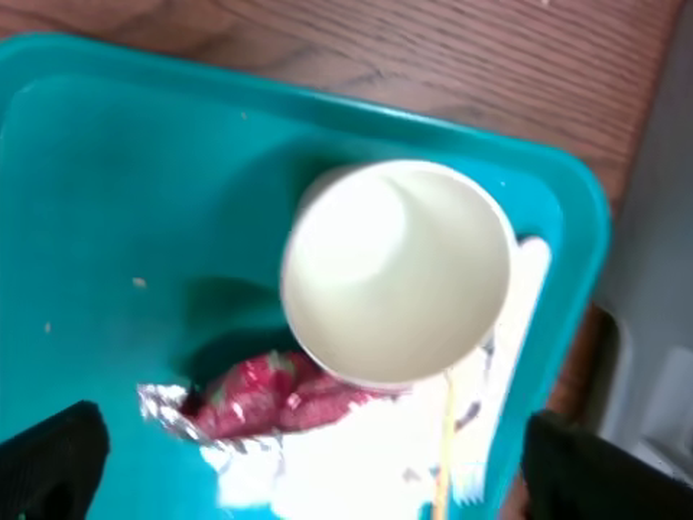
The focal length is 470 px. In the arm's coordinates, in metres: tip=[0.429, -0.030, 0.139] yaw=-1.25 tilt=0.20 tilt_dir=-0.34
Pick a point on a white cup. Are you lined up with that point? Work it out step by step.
White cup: pixel (399, 253)
Going straight down, the gripper lands at: (292, 316)
Offset right in the image ≈ 0.054 m
Offset up in the image ≈ -0.001 m
Image right, in the arm's axes = (cos(yaw), sin(yaw)) = (cos(-1.25), sin(-1.25)) = (0.315, -0.949)
Image up, in the arm's axes = (-sin(yaw), cos(yaw)) = (0.949, 0.315)
Move = offset right × image right + offset up × image up = 0.054 × (0.315, -0.949) + (-0.001) × (0.949, 0.315) = (0.016, -0.052) m
Target = tip + move = (0.429, -0.030) + (0.016, -0.052) = (0.445, -0.082) m
Length of the move = √(0.016² + (-0.052)²) = 0.054 m
Lined up (within 0.02 m)? 0.054 ≥ 0.02, so no
